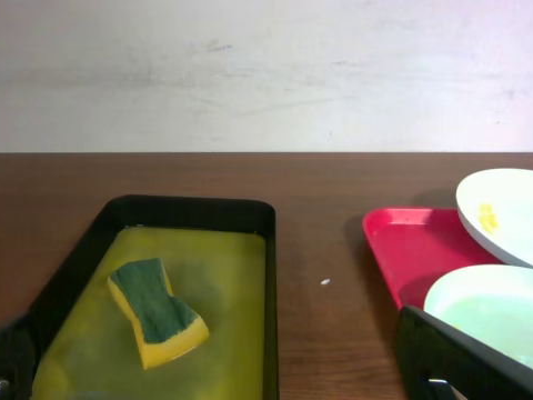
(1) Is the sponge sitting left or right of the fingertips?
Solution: Left.
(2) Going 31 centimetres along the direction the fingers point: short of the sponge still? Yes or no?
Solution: No.
